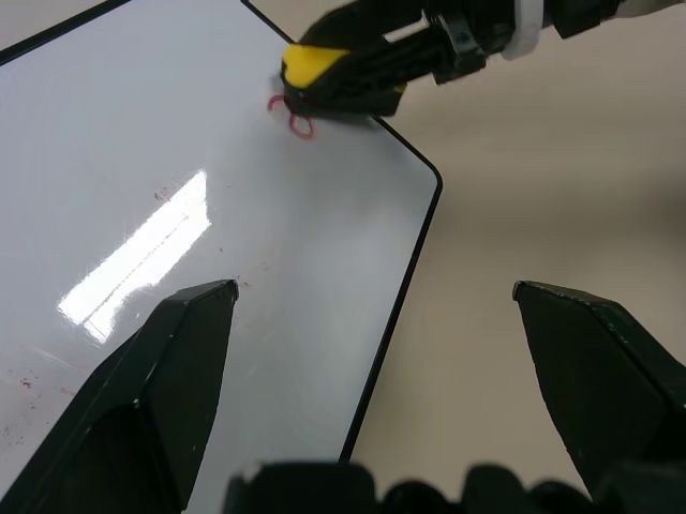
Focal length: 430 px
How far does point (251, 180) lie from the point of view of this shot?
0.199 meters.
Camera-to-drawing at pixel (299, 118) range?
0.231 meters.
Based on this photo, what's the distance between point (159, 388) and point (562, 434)?
0.074 meters.
